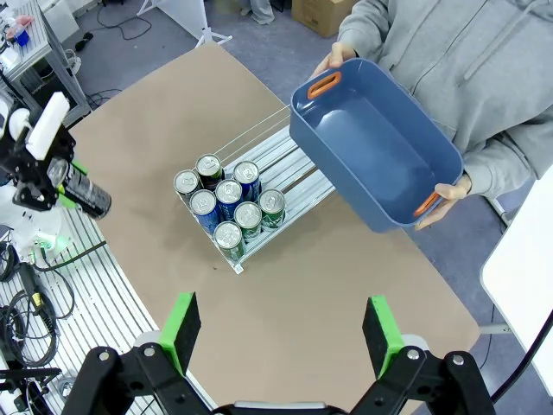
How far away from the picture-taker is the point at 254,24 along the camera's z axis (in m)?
2.106

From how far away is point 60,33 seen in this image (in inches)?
78.46

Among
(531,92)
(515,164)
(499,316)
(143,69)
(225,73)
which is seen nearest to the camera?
(531,92)

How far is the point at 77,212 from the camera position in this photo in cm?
85.2

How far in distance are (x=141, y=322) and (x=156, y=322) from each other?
0.164 meters

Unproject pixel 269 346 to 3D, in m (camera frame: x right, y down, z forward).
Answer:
(-0.015, 0.282, 0.634)

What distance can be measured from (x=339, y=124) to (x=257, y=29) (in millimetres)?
1927

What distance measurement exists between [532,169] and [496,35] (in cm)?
31.0

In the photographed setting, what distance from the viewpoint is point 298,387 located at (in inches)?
23.90

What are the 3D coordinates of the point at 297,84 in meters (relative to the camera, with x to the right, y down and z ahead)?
(0.144, -0.869, 1.927)

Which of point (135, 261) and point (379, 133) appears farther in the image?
point (135, 261)

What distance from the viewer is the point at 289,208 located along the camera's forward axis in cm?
72.6

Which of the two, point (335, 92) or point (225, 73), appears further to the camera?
point (225, 73)

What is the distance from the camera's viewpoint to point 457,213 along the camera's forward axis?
1.724m

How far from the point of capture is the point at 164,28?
209.4cm

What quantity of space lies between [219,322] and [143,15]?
2.712 meters

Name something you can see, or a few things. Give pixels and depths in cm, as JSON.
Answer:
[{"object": "blue bin", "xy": [376, 151], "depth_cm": 60.9}, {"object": "rack", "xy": [294, 177], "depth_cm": 75.2}]

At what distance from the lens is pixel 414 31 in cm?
50.5
